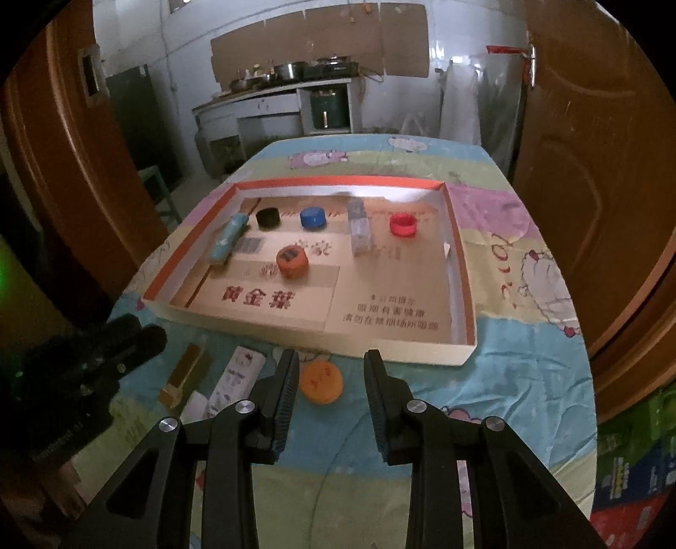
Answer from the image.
Prompt: At what distance from the camera does the shallow cardboard tray located at (414, 353) appear, in millimetres? Answer in a sentence.
Response: I'd estimate 167 millimeters.

Prompt: At which pixel can you see an orange cap, and how far away, in millimetres?
Response: (321, 382), 169 millimeters

Prompt: How far does the camera sit from the surface at (552, 231), in millimetres? Tell me briefly.
Response: Around 564 millimeters.

